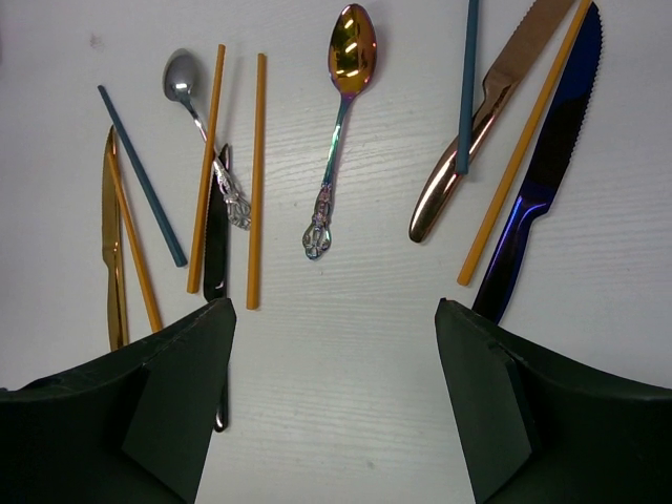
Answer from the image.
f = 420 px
Query: A puck slides from the silver spoon at (181,74) horizontally toward the left border of the image. Will it go over the image's central vertical line?
Result: No.
Query: If the items were listed from top to bottom as they appear in the image, would the copper knife at (118,324) come before the silver spoon at (181,74)?
Result: No.
Query: When shrinking the frame from the left edge only, which survives the crop longest, the iridescent gold spoon at (353,37) or the copper knife at (118,324)?
Result: The iridescent gold spoon.
Query: In top-left-origin pixel coordinates, is the y of the copper knife at (118,324) minus the y of the iridescent gold spoon at (353,37) positive or negative?
Result: Positive.
Query: Which direction, right or left, is a sideways-moving arm going if it passes over the iridescent gold spoon at (353,37) before the silver spoon at (181,74)?
Result: Left.
